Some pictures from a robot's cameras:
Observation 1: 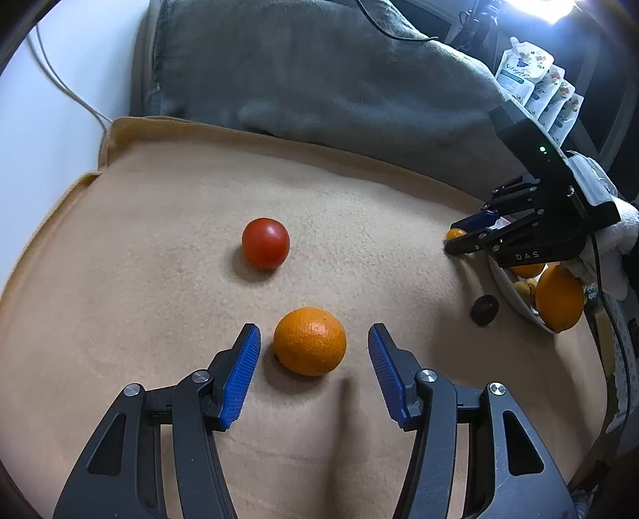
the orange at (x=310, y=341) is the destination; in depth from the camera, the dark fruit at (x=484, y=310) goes closer
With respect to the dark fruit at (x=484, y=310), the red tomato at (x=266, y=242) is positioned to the left in the frame.
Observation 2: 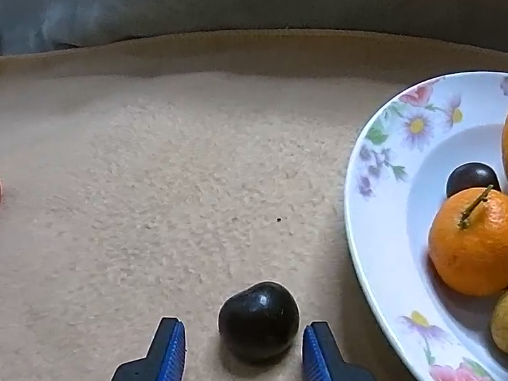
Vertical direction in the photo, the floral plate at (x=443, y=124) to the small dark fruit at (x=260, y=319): down.
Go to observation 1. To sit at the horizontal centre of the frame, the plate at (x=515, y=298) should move left.
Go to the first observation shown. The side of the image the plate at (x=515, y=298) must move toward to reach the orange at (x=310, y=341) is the left.
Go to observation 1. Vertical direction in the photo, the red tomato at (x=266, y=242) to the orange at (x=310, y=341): down.
